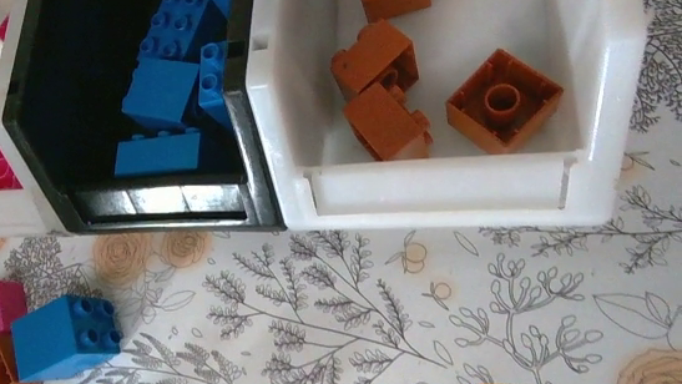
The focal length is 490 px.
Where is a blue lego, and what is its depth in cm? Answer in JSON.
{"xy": [213, 52], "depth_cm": 23.0}
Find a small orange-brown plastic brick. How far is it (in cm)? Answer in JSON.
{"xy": [506, 100], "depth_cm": 20.0}
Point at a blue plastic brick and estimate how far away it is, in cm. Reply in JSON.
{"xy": [66, 337], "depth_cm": 23.5}
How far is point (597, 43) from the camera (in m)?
0.14
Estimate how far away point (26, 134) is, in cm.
21.8
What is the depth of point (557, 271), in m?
0.20
